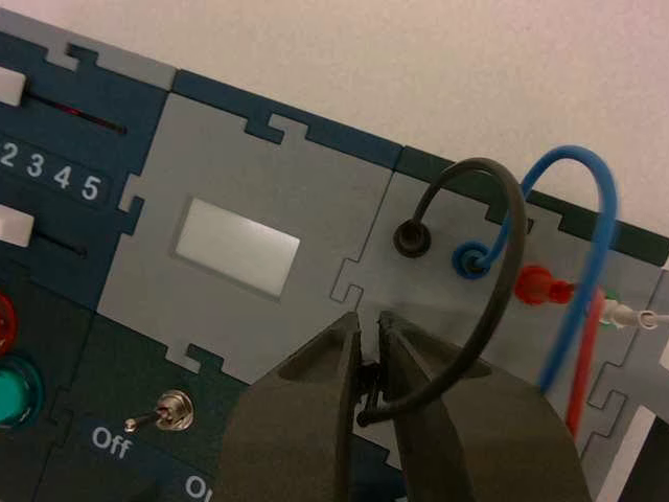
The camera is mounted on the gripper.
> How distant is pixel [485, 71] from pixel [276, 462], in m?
0.191 meters.
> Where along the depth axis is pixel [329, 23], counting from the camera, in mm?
217 millimeters.
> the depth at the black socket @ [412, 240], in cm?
16.0 centimeters.
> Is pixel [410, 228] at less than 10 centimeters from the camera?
No.
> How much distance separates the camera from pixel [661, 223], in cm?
18.2 centimeters.
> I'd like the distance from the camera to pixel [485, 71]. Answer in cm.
20.0 centimeters.
